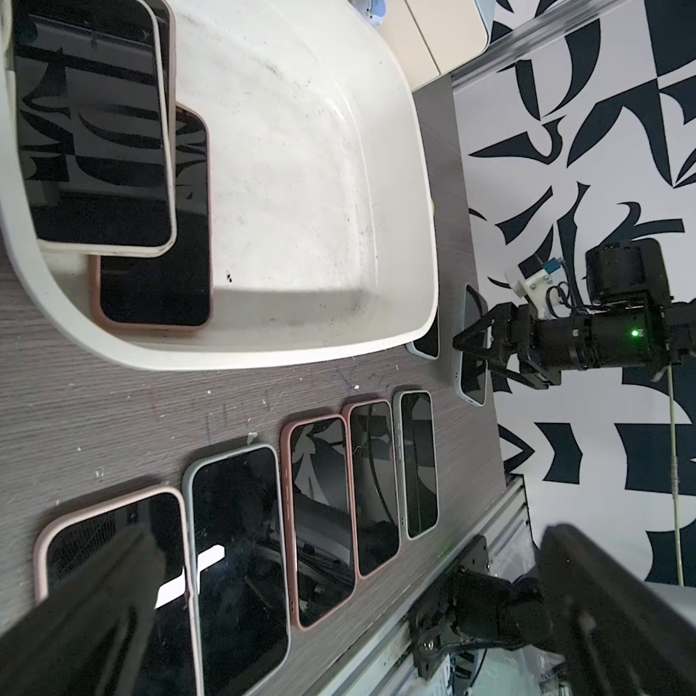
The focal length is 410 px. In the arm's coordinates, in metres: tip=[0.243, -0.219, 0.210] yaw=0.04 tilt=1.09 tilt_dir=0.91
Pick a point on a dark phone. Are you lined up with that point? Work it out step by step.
Dark phone: at (150, 293)
Spot straight below the gripper: (54, 493)
Error right in the image ≈ 0.030 m
Error up in the image ≈ 0.109 m
Image right, in the arm's axes = (cos(yaw), sin(yaw)) = (cos(0.04), sin(0.04)) = (0.999, 0.040)
Image up, in the arm's axes = (-sin(yaw), cos(yaw)) = (-0.040, 0.999)
Move = error right × image right + error up × image up = 0.030 × (0.999, 0.040) + 0.109 × (-0.040, 0.999) = (0.026, 0.110) m
New position = tip + move = (0.243, -0.219) + (0.026, 0.110) = (0.269, -0.109) m
Distance to move = √(0.026² + 0.110²) = 0.113 m
Lined up (within 0.02 m)? 0.113 ≥ 0.02, so no
